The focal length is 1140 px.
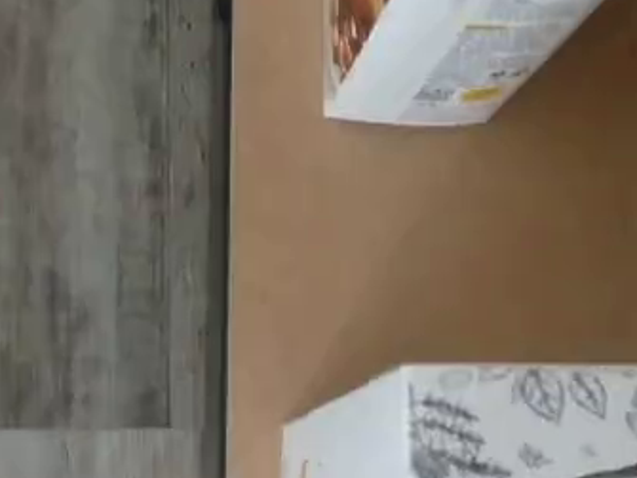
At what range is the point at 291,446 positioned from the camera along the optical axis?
345 millimetres

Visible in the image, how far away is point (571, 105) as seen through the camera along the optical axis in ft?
1.35

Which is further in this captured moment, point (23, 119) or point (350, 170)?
point (23, 119)

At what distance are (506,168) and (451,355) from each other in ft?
0.22

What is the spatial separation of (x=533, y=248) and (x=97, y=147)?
0.18 metres

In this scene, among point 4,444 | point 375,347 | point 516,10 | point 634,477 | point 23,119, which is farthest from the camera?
point 23,119

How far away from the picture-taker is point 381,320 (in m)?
0.39

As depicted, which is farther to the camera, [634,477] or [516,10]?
[516,10]

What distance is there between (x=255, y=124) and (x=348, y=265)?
2.30 inches

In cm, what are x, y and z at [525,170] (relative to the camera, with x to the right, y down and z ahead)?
(7.1, -2.3, 40.3)

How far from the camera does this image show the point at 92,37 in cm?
47.0

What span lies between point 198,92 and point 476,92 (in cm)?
14.6

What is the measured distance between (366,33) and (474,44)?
1.21 inches

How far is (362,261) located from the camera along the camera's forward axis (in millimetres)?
388

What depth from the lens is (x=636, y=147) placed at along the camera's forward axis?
41.1cm

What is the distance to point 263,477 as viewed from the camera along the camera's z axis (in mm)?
368

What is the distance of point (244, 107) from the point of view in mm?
396

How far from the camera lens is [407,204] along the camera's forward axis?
0.40m

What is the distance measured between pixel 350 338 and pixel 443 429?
0.19 metres

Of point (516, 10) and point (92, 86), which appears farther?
point (92, 86)

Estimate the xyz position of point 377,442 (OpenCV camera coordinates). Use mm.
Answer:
(11, 38, 216)

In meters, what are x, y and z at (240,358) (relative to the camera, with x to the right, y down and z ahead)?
(-0.026, 0.040, 0.376)

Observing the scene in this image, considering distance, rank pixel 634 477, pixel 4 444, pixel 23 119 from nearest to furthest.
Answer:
pixel 634 477 < pixel 4 444 < pixel 23 119
